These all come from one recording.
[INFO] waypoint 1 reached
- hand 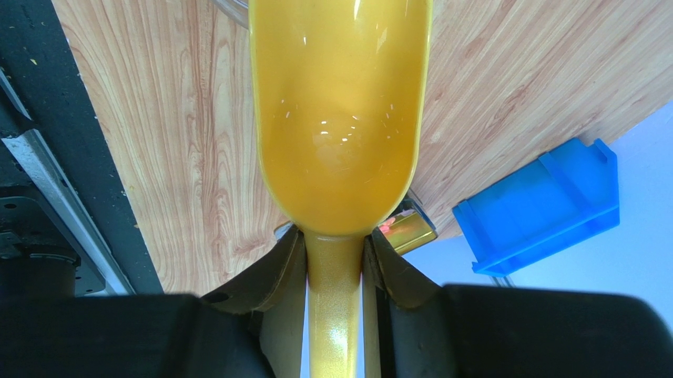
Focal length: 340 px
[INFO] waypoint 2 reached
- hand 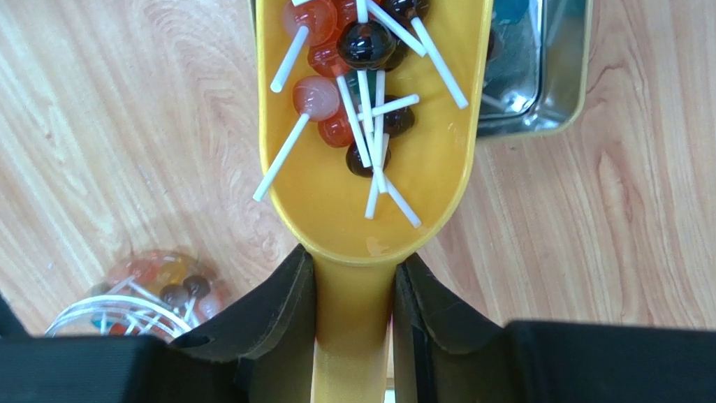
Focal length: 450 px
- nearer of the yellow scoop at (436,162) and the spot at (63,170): the yellow scoop at (436,162)
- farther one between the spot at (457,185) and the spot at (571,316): the spot at (571,316)
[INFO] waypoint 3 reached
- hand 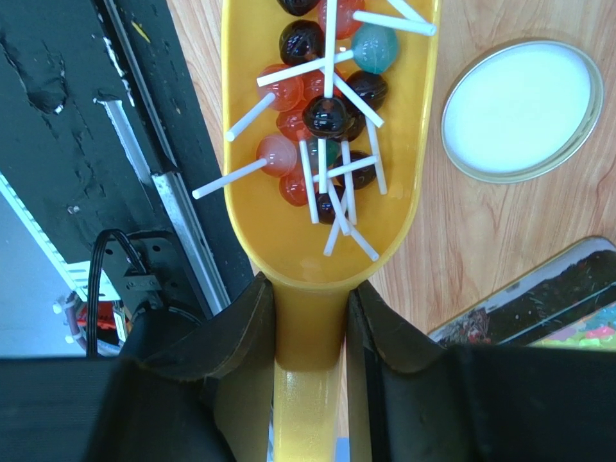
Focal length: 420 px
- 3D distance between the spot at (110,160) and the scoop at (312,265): 22 centimetres
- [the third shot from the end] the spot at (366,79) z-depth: 12 centimetres
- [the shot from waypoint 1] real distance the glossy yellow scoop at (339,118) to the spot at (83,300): 10 centimetres
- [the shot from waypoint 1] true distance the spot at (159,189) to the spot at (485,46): 29 centimetres
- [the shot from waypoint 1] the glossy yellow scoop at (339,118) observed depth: 12 centimetres
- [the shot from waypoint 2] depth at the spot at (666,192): 25 centimetres
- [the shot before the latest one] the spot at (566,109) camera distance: 23 centimetres
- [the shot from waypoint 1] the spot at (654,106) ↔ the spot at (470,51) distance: 43 centimetres
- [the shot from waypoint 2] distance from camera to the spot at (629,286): 27 centimetres
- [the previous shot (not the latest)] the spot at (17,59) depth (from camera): 23 centimetres
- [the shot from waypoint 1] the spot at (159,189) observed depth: 28 centimetres
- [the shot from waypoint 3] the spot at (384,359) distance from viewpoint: 7 centimetres
